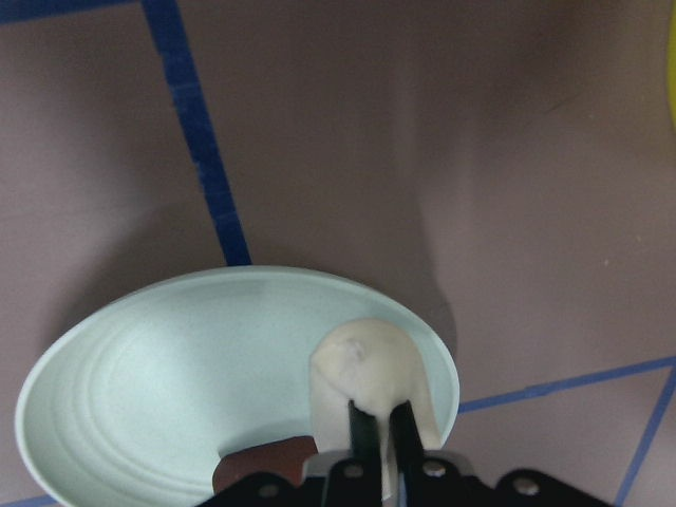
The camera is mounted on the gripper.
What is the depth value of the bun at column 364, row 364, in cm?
roughly 16.9 centimeters
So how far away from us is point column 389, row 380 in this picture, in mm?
roughly 160 millimeters
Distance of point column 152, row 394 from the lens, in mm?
roughly 232 millimeters
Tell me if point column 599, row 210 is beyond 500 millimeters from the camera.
no
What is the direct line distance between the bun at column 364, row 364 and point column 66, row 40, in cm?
roughly 13.7 centimeters
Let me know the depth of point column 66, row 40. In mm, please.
roughly 143 millimeters
